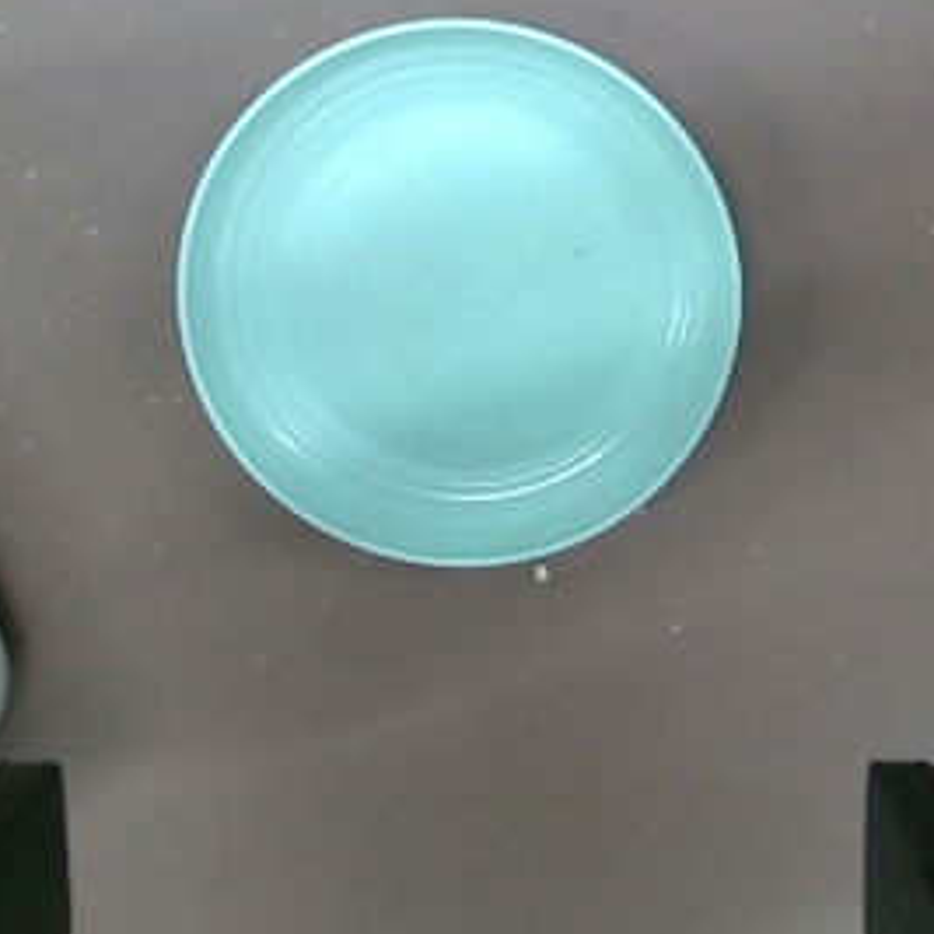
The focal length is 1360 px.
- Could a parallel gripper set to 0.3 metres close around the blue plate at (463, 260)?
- yes
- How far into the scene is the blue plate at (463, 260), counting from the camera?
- roughly 0.492 metres
